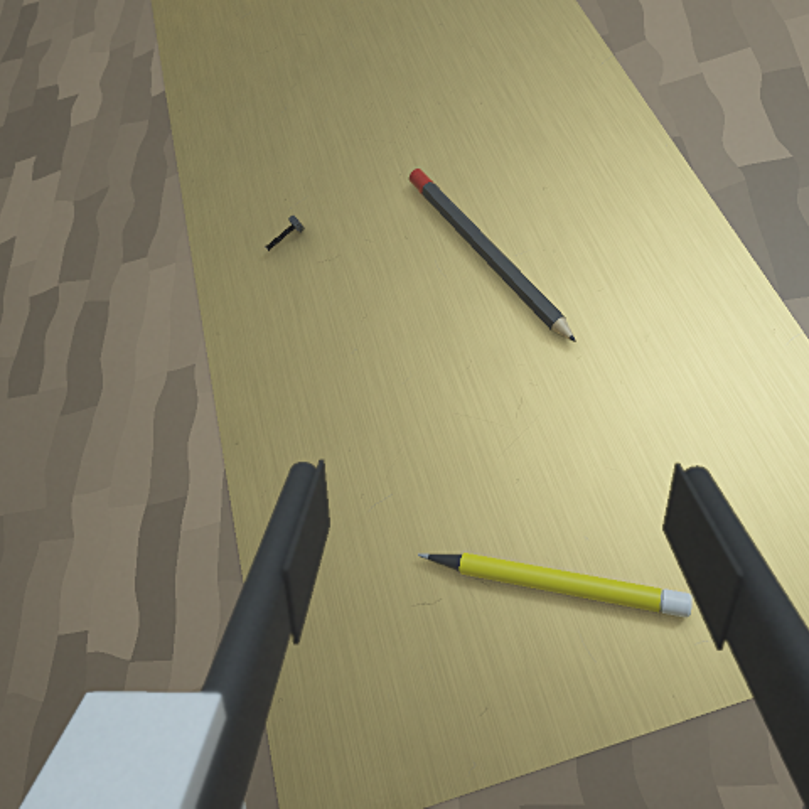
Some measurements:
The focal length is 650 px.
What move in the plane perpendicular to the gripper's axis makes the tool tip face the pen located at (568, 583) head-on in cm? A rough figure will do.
3 centimetres to the right; 9 centimetres down
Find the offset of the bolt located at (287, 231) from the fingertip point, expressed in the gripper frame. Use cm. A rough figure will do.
10 centimetres to the left; 0 centimetres up; 24 centimetres forward
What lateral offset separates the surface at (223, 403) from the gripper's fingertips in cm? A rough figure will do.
12 centimetres to the left
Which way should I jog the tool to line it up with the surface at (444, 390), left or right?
left
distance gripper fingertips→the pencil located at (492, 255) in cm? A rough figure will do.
about 19 centimetres
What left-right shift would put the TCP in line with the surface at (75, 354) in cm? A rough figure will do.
22 centimetres to the left
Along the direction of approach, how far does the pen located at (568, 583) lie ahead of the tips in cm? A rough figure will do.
about 7 centimetres
